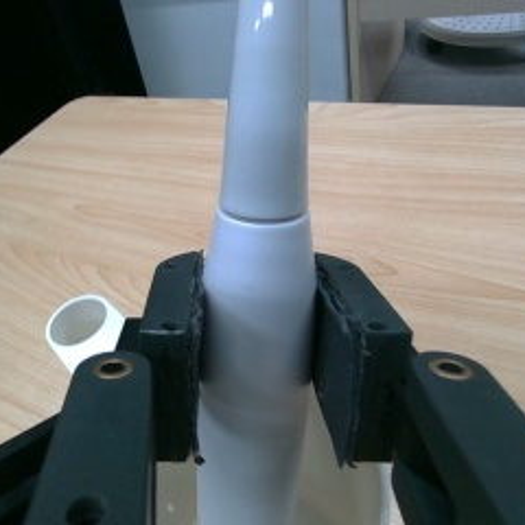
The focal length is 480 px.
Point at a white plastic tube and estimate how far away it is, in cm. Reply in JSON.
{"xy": [257, 278], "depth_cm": 8.5}
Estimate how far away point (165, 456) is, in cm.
8.0
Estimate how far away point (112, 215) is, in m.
0.368
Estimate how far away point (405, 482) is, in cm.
6.8
